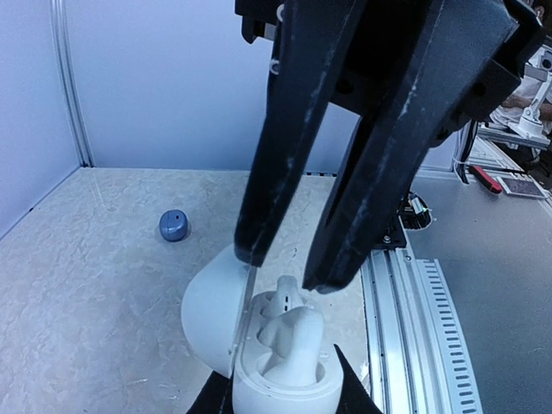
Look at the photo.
Question: depth of the point at x=34, y=87
Give it in centimeters. Spell it out.
Answer: Fifty-four centimetres.

Question: depth of the point at x=133, y=387
Give it in centimeters. Spell it out.
Answer: Twenty-seven centimetres.

Question: depth of the point at x=507, y=326
Give it in centimeters. Spell it out.
Answer: Thirty-one centimetres.

Question: depth of the point at x=303, y=108
Give it in centimeters. Spell it out.
Answer: Five centimetres.

Question: depth of the point at x=141, y=223
Give it in centimeters. Spell it out.
Answer: Fifty-one centimetres.

Question: depth of the point at x=452, y=370
Give it in centimeters. Spell it out.
Answer: Twenty-seven centimetres.

Question: What distance separates the point at x=486, y=335 from the camera? Give it in centimeters. Spell it out.
Answer: Thirty-one centimetres.

Question: I'm wondering how far the point at x=452, y=370 is from the point at x=141, y=223. Give it in centimeters. Spell it out.
Answer: Fifty-three centimetres.

